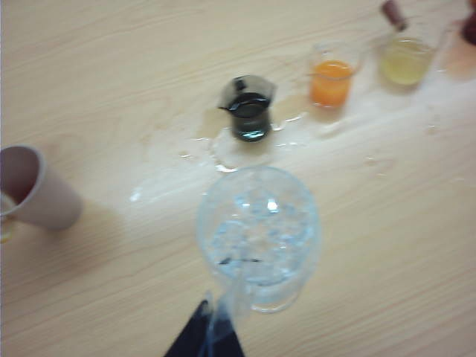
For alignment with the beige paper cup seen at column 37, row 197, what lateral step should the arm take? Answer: left 19.3 centimetres
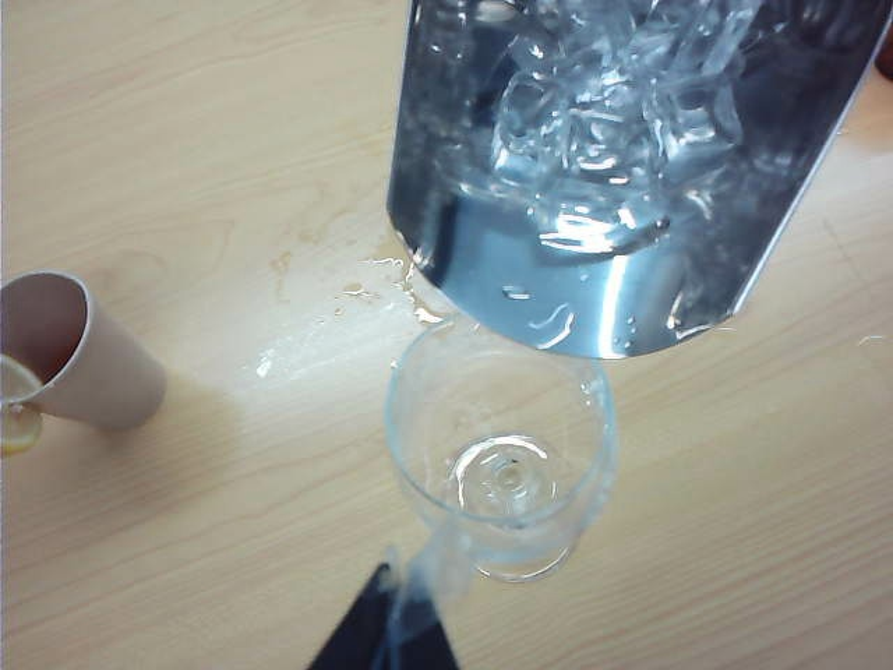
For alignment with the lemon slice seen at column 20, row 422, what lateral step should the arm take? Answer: left 21.3 centimetres
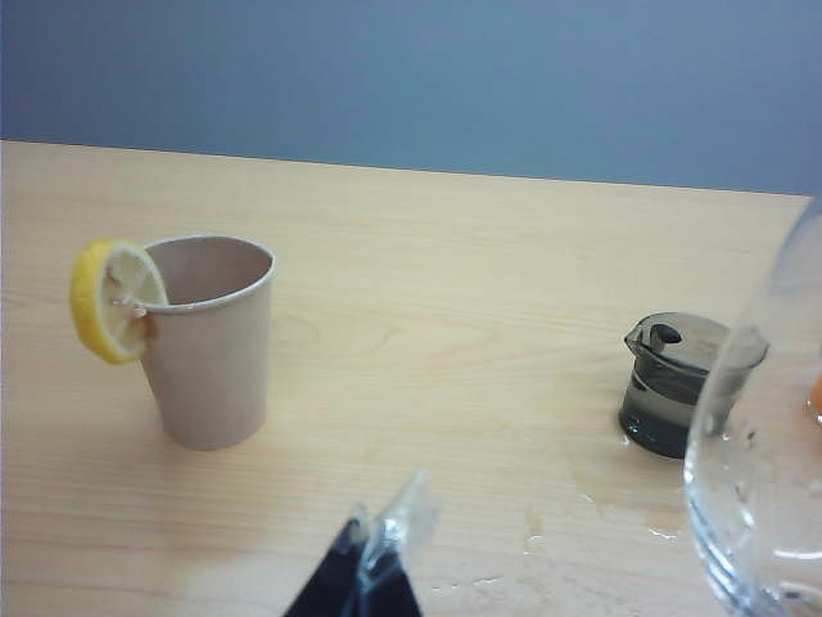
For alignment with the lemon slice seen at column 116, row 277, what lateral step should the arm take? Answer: left 11.9 centimetres
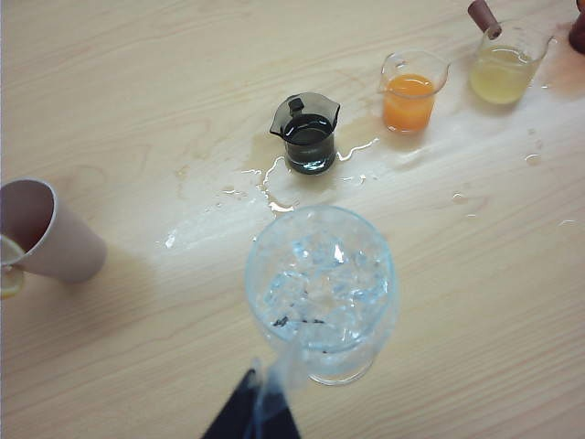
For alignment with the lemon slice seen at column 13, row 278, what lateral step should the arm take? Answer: left 21.5 centimetres
